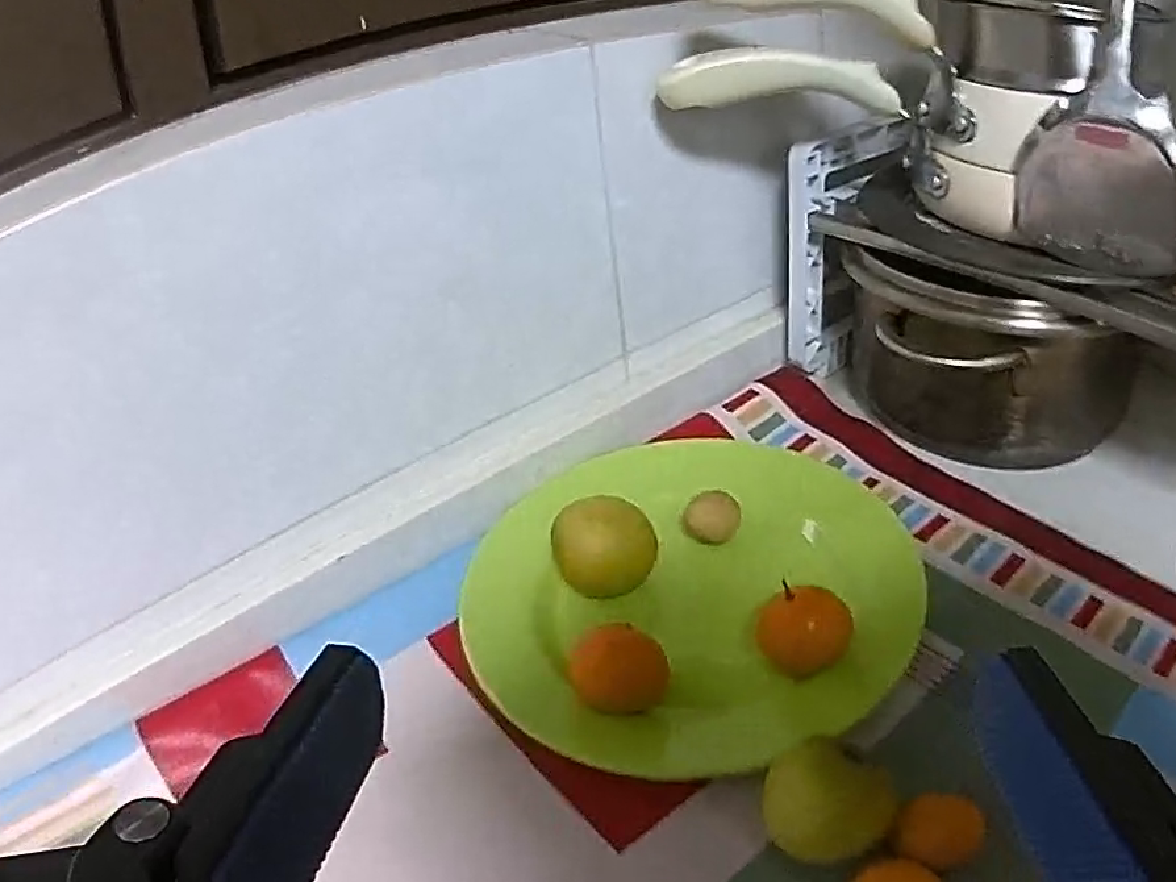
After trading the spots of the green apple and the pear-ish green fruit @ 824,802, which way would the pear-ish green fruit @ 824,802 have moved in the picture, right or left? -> left
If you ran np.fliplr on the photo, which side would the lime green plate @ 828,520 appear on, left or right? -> left
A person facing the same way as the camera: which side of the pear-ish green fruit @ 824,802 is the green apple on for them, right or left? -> left
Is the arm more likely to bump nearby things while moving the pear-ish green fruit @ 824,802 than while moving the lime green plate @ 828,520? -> no
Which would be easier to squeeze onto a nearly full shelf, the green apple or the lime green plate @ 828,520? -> the green apple
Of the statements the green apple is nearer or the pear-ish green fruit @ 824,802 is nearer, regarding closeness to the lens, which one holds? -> the pear-ish green fruit is nearer
